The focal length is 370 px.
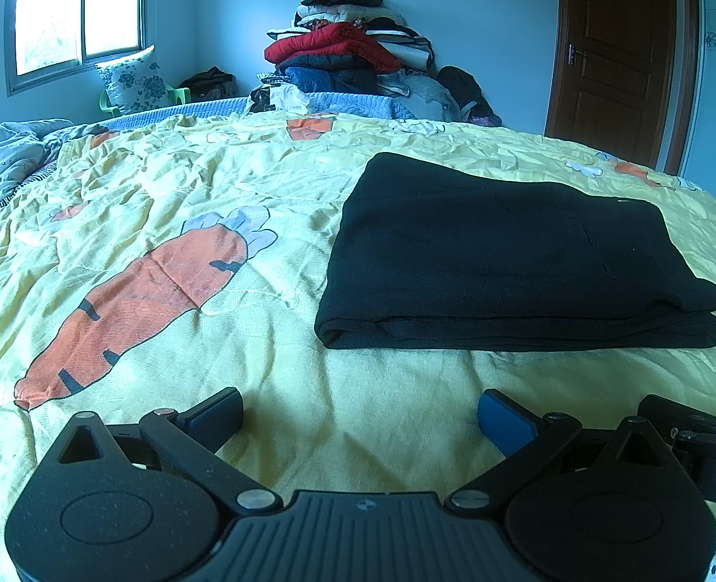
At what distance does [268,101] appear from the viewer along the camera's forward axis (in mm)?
872

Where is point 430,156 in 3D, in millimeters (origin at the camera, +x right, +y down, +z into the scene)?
(90, -170, 436)

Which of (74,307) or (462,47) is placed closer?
(74,307)

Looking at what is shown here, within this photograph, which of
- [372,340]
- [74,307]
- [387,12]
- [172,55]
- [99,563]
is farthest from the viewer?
[172,55]

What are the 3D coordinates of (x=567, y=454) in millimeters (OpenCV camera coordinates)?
(54, 42, 77)

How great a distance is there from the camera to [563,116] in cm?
204.4

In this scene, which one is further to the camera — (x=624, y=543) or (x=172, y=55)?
(x=172, y=55)

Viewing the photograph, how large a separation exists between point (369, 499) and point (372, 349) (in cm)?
11.5

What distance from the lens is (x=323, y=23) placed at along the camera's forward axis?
168.9 centimetres

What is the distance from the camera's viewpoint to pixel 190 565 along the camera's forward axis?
0.131 ft

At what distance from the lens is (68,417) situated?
131 millimetres

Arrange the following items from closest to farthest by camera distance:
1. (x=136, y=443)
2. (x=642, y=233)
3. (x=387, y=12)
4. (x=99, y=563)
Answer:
(x=99, y=563), (x=136, y=443), (x=642, y=233), (x=387, y=12)

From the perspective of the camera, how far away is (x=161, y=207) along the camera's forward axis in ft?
1.028

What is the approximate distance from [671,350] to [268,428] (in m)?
0.235

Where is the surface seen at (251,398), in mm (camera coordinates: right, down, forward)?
(-47, 47, 151)

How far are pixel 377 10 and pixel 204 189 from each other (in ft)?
7.247

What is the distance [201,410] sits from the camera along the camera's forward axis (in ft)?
0.356

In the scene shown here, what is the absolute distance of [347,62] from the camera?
1.597 metres

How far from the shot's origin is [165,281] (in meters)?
0.226

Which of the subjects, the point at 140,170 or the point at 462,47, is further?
the point at 462,47

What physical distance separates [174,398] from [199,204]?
0.223 metres

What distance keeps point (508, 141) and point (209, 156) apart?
468 mm

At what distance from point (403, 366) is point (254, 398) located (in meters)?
0.069
